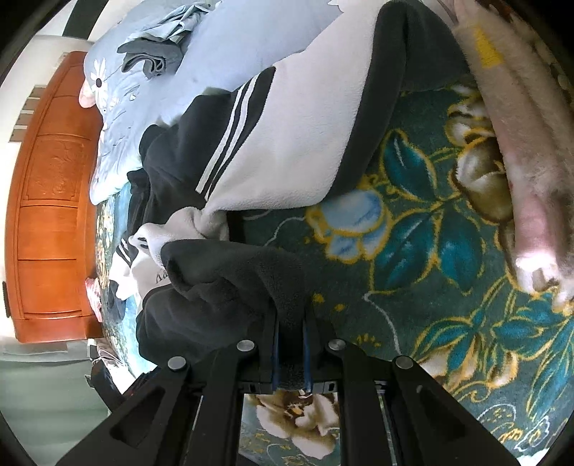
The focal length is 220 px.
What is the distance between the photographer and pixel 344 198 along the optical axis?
16.0 cm

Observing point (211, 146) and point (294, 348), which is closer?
point (294, 348)

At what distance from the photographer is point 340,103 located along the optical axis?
12.1 cm

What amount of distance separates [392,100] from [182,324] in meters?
0.216

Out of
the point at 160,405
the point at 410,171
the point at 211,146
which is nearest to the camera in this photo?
the point at 160,405

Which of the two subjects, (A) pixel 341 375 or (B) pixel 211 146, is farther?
(B) pixel 211 146

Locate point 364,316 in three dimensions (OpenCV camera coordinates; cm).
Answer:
(5.7, 5.3, 14.9)

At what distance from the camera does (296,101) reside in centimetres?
13.6

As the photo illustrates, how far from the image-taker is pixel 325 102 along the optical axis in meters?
0.125

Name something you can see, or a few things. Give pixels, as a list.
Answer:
- wooden headboard (50, 197)

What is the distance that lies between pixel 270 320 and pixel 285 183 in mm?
100

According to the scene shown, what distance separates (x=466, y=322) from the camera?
0.106 meters

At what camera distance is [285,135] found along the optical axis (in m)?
0.146

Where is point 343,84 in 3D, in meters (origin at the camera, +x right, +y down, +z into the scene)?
(0.037, -0.104, 0.112)

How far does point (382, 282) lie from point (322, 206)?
0.074 m

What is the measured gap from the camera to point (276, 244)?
7.61 inches

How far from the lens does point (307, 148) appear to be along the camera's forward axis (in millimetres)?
146

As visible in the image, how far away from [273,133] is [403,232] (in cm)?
11.6
